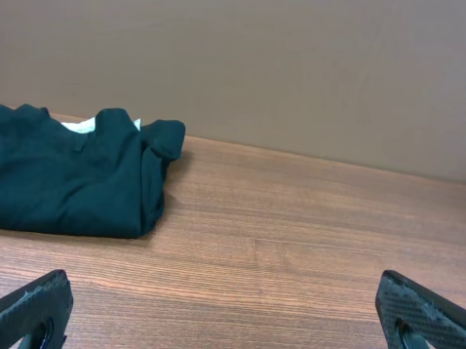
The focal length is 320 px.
Prompt: which way to nudge the arm for the black garment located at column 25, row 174, left or right
Answer in a sentence.
Response: To grasp the black garment, the jaws have to slide left.

Prompt: Report the distance the black garment lies ahead of the fingertips along the gripper's heading. Answer in a sentence.
Response: The remaining forward travel before the fingers are even with the black garment is 0.238 m.

